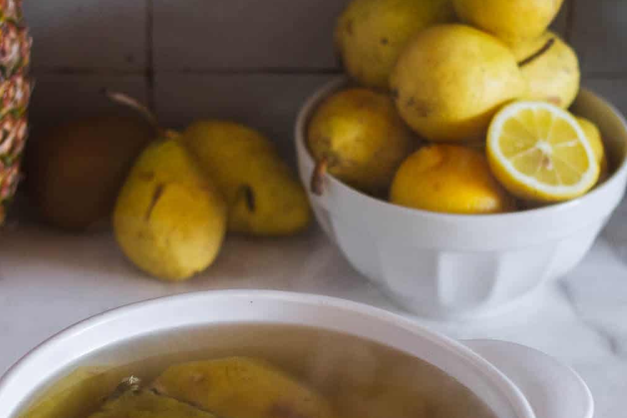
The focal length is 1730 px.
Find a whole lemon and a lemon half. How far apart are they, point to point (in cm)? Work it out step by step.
Whole lemon: at (450, 181), depth ≈ 95.5 cm
Lemon half: at (540, 151), depth ≈ 95.9 cm
Offset in the image plane ≈ 5.3 cm
Depth offset = 95.9 - 95.5 = 0.4 cm
Distance = √(offset in the image plane² + depth offset²) = √(5.3² + 0.4²) = 5.3 cm
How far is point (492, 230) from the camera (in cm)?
94.7
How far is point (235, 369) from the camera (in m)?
0.804
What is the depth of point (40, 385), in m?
0.780
